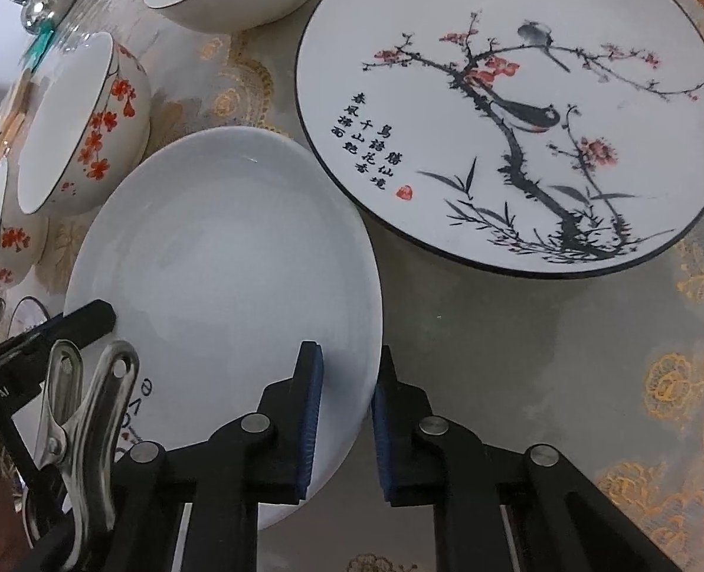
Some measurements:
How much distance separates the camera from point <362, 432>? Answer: About 14.0cm.
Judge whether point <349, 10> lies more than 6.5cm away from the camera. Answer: Yes.
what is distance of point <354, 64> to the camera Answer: About 13.7cm.
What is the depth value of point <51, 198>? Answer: About 14.2cm.
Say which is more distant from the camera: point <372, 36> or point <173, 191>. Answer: Point <173, 191>.
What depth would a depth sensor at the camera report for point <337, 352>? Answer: About 12.7cm.
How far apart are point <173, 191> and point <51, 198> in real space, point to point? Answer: About 7.6cm.
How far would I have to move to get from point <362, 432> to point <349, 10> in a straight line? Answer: About 18.3cm.
